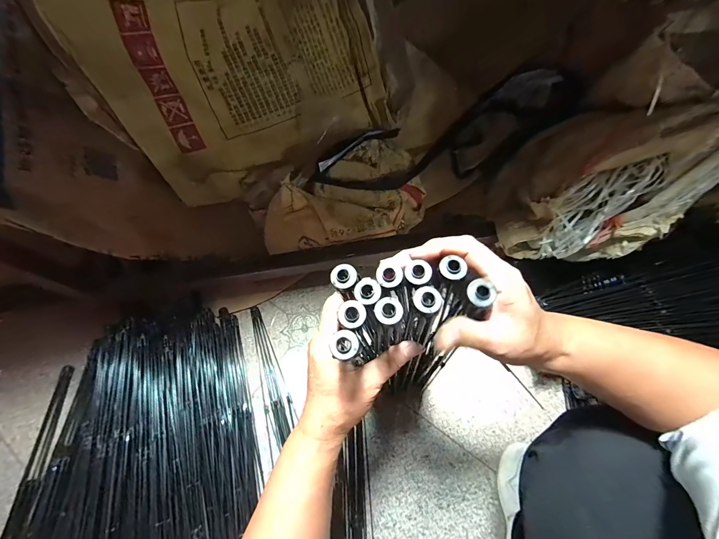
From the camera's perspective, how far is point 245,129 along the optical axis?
727 millimetres

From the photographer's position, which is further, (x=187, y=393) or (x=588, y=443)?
(x=187, y=393)

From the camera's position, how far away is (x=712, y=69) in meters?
0.464

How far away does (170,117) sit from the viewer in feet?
2.068

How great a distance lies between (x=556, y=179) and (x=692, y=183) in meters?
0.186

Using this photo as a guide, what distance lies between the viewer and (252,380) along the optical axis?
2.359 feet

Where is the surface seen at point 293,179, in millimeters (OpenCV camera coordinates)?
(-145, -198, 688)

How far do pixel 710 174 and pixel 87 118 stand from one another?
104.5 centimetres

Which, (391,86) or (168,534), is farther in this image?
(391,86)

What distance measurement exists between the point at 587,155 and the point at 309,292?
2.112ft

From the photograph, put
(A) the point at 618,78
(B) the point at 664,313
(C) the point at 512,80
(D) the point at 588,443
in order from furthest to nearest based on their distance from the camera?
(C) the point at 512,80 → (B) the point at 664,313 → (A) the point at 618,78 → (D) the point at 588,443

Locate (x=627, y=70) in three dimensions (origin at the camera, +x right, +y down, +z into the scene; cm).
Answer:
(42.0, -31.2, 49.1)

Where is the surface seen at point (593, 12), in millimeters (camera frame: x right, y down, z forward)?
(436, -479, 585)

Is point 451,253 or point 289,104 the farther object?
point 289,104

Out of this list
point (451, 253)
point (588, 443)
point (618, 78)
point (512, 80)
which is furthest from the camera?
point (512, 80)

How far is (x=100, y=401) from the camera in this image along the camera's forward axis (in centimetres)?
63.9

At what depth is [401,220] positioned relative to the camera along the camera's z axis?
708 millimetres

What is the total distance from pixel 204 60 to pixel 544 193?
74.6 centimetres

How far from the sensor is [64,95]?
21.43 inches

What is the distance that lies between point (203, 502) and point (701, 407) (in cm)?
72.7

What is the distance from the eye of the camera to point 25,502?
65.6 cm

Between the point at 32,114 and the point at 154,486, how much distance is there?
2.207 ft

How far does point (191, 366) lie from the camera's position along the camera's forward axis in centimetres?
68.0
